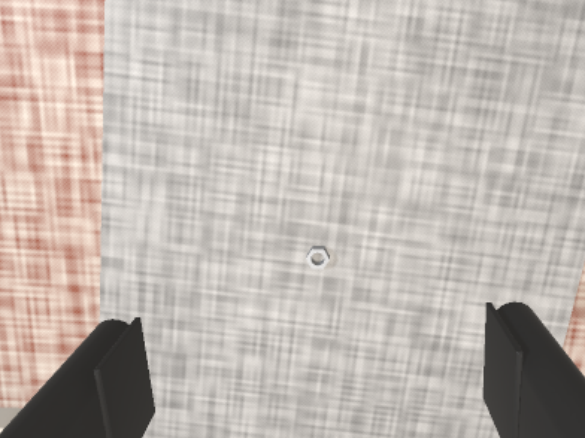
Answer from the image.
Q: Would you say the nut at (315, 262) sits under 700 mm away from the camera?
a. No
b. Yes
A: b.
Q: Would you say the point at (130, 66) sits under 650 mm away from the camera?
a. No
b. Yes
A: b.
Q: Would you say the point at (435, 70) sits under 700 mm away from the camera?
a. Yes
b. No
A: a.
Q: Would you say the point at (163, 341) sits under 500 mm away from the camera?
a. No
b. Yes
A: b.
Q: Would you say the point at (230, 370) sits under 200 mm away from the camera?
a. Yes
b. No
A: b.
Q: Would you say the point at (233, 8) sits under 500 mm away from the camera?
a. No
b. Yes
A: b.
